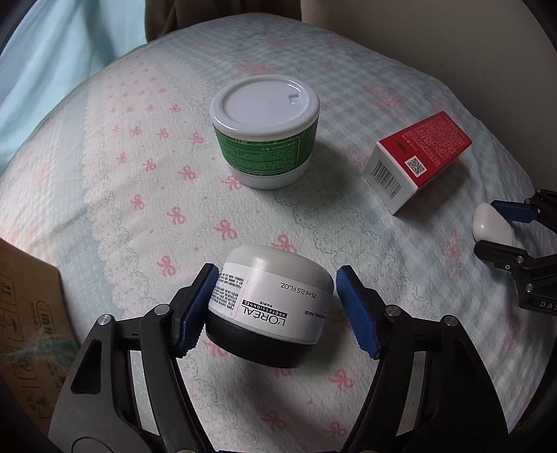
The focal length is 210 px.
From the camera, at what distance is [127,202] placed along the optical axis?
0.146m

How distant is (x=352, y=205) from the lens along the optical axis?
0.149 metres

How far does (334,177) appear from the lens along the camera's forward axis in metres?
0.159

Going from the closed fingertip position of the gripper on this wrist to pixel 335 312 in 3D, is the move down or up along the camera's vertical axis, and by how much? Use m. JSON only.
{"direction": "down", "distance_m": 0.026}

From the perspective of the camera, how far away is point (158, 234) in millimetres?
137

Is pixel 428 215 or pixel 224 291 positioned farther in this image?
pixel 428 215

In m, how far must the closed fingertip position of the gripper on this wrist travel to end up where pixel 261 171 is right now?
0.062

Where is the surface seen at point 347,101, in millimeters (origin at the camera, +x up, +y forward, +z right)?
(119, 198, 74)

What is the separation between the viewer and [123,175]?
6.17 inches

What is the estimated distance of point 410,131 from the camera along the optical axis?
0.431ft

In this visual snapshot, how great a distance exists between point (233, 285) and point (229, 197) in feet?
0.259

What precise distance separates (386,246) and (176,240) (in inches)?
5.78

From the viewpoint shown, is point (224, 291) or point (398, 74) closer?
point (224, 291)

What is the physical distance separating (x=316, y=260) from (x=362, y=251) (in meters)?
0.033

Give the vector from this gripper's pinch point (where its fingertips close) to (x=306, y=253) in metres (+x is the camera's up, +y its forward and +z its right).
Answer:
(0.009, 0.004, 0.018)

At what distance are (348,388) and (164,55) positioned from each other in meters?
0.504

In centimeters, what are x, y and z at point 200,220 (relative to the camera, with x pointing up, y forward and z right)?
(-0.5, 14.3, -5.5)

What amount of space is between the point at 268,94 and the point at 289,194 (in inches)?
2.81

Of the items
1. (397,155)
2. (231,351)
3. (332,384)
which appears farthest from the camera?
(397,155)

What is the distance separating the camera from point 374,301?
0.079 meters

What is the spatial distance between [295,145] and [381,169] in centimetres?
6.5

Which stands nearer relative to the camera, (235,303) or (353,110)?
(235,303)

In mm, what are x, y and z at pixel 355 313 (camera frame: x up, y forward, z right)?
(-44, 83, 34)

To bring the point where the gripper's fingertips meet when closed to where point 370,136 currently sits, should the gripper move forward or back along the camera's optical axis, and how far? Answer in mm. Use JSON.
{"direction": "forward", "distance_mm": 46}

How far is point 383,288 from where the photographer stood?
4.85 inches

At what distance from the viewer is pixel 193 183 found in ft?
0.511

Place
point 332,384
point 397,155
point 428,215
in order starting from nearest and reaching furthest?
point 332,384
point 397,155
point 428,215
